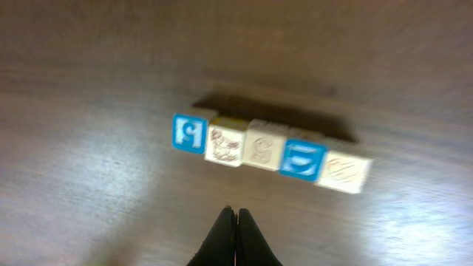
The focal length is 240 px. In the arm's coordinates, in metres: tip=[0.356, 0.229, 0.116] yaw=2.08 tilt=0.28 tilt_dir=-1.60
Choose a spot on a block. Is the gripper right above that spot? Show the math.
Block: at (227, 128)
Where the gripper would land: (264, 144)
Error right in the image: about -0.030 m
Error up in the image: about 0.010 m
Image right, in the arm's axes = (cos(yaw), sin(yaw)) = (cos(2.08), sin(2.08)) = (-0.487, 0.873)
Image up, in the arm's axes = (-sin(yaw), cos(yaw)) = (-0.873, -0.487)
Move = error right * image right + error up * image up = -0.030 * (-0.487, 0.873) + 0.010 * (-0.873, -0.487) = (0.006, -0.031) m
Target = tip + move = (0.356, 0.229) + (0.006, -0.031) = (0.362, 0.198) m
Length of the move = sqrt(0.006^2 + (-0.031)^2) = 0.032 m
Lined up (within 0.02 m)? 0.032 >= 0.02, so no
